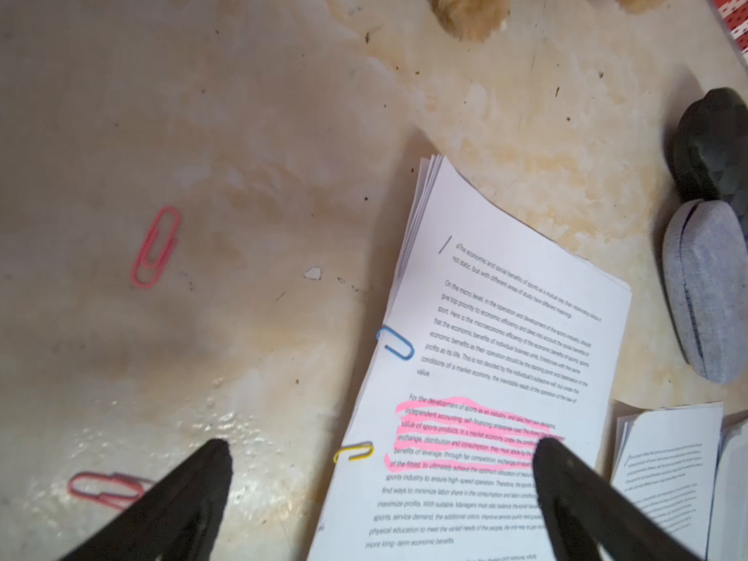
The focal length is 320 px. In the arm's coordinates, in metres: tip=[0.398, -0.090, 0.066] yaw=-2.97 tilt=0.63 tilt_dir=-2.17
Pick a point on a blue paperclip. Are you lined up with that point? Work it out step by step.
Blue paperclip: pixel (395, 341)
Where the gripper would land if lowered vertically: (326, 391)
Gap right in the picture ≈ 0.036 m
Gap up in the picture ≈ 0.018 m
Picture right, in the arm's axes = (cos(yaw), sin(yaw)) = (cos(-2.97), sin(-2.97)) = (-0.985, -0.171)
Picture up, in the arm's axes = (-sin(yaw), cos(yaw)) = (0.171, -0.985)
Move = gap right · picture right + gap up · picture up = 0.036 · (-0.985, -0.171) + 0.018 · (0.171, -0.985) = (-0.032, -0.024) m
Goal = tip + move = (0.398, -0.090) + (-0.032, -0.024) = (0.366, -0.114) m
Distance to move = √((-0.032)² + (-0.024)²) = 0.040 m
Lined up (within 0.02 m)? 0.040 ≥ 0.02, so no
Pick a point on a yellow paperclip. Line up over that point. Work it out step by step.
Yellow paperclip: pixel (354, 450)
Where the gripper would land if lowered vertically: (326, 391)
Gap right in the picture ≈ 0.014 m
Gap up in the picture ≈ -0.030 m
Picture right, in the arm's axes = (cos(yaw), sin(yaw)) = (cos(-2.97), sin(-2.97)) = (-0.985, -0.171)
Picture up, in the arm's axes = (-sin(yaw), cos(yaw)) = (0.171, -0.985)
Move = gap right · picture right + gap up · picture up = 0.014 · (-0.985, -0.171) + (-0.030) · (0.171, -0.985) = (-0.019, 0.027) m
Goal = tip + move = (0.398, -0.090) + (-0.019, 0.027) = (0.379, -0.063) m
Distance to move = √((-0.019)² + 0.027²) = 0.033 m
Lined up to begin with (within 0.02 m)? 0.033 ≥ 0.02, so no
